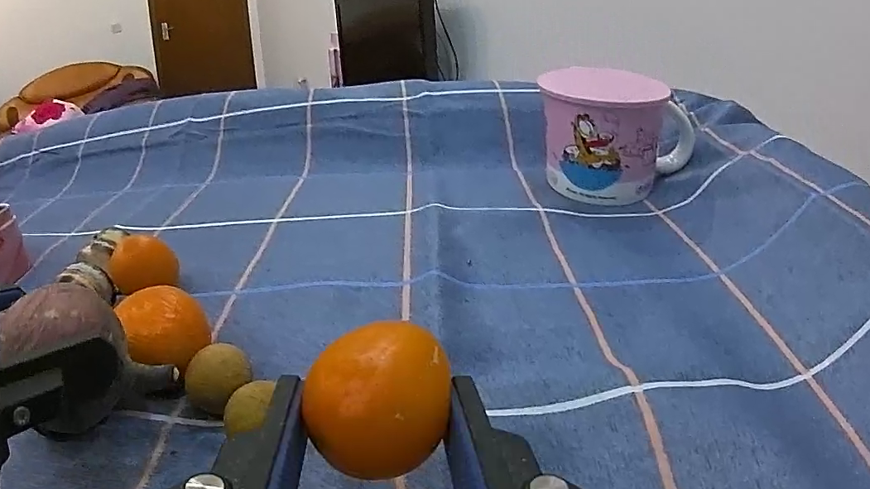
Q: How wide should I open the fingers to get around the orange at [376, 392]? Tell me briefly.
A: The width of the orange at [376, 392] is 3.2 centimeters.
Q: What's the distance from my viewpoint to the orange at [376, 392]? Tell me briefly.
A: The z-distance from the camera to the orange at [376, 392] is 10.2 centimeters.
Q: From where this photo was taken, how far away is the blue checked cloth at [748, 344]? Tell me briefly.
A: The z-distance from the camera to the blue checked cloth at [748, 344] is 18.0 centimeters.
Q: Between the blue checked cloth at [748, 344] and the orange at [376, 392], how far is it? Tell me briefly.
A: Straight-line distance, the orange at [376, 392] to the blue checked cloth at [748, 344]: 18.7 centimeters.
